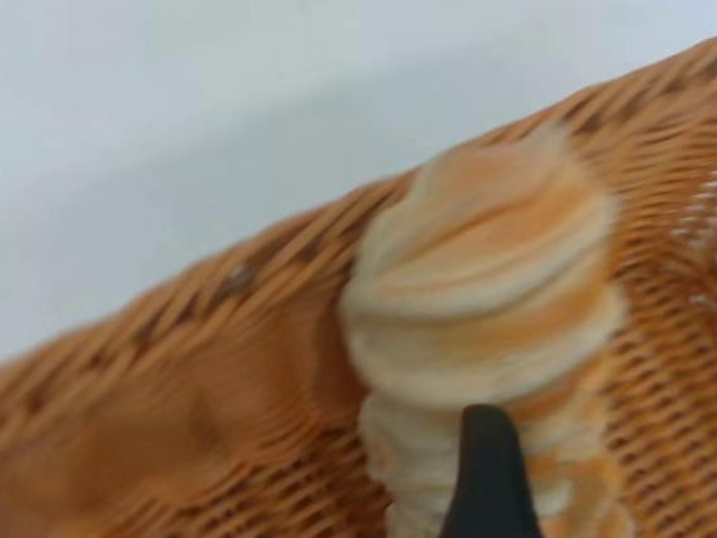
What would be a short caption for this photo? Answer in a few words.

Twisted bread in a wicker basket

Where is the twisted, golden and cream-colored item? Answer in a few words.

In the brown woven basket

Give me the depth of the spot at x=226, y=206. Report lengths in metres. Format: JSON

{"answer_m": 0.263}

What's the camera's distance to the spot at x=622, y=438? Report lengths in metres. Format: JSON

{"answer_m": 0.250}

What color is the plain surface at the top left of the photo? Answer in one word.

White

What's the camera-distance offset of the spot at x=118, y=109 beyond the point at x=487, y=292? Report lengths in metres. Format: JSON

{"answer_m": 0.119}

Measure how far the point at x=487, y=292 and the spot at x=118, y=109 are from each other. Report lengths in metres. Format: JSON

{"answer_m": 0.170}

